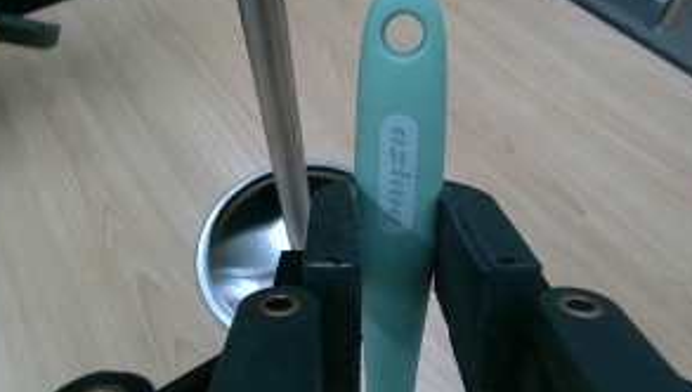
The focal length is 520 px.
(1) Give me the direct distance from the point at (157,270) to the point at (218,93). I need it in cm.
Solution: 17.2
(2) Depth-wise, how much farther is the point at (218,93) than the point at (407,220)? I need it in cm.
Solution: 34.7
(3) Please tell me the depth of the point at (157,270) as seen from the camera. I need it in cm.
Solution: 34.8
